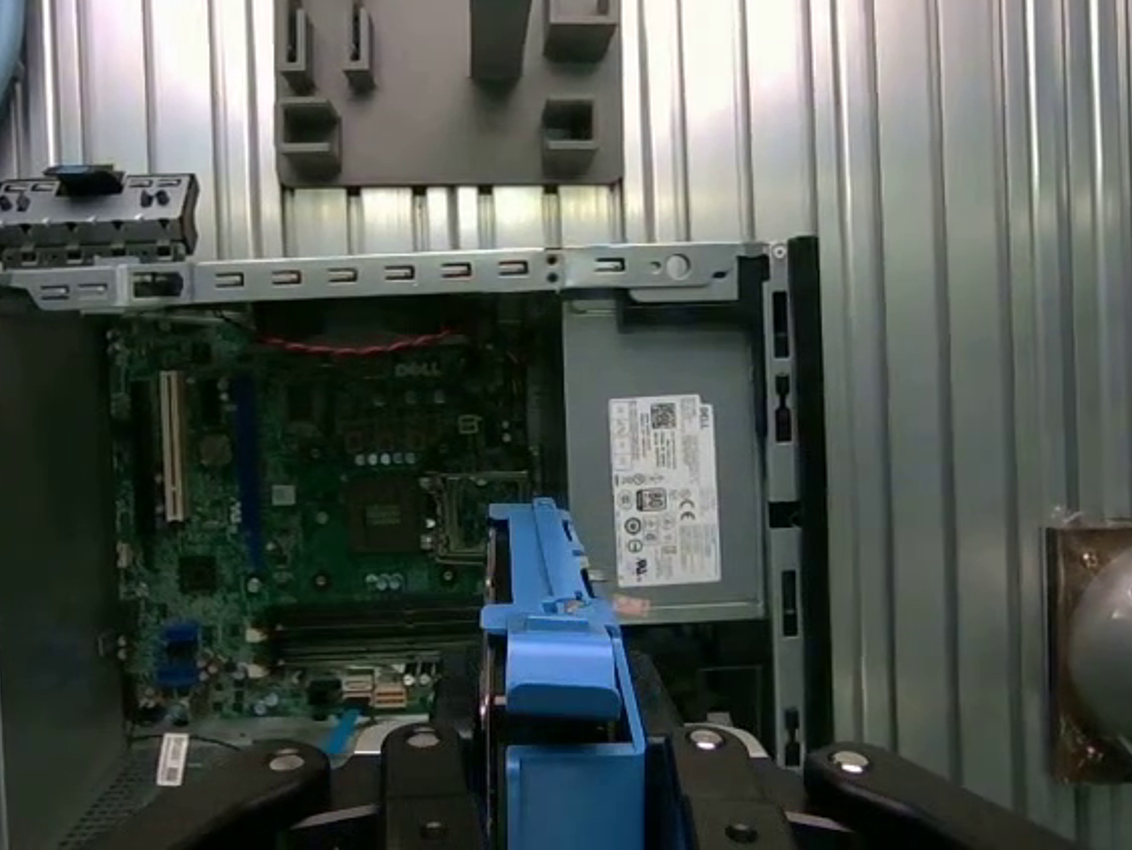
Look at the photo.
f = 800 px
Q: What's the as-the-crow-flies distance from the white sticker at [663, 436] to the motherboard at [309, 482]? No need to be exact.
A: 0.23 m
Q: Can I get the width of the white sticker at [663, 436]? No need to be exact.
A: 0.04 m
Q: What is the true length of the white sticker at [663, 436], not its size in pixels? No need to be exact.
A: 0.08 m
